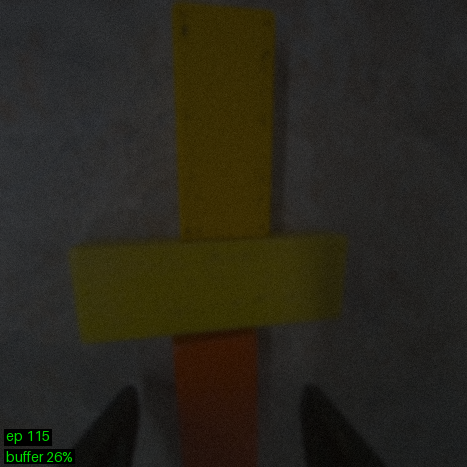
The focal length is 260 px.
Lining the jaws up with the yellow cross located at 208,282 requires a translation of 0.4 cm left and 4.0 cm up.
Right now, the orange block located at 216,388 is 0.5 cm from the gripper tips.
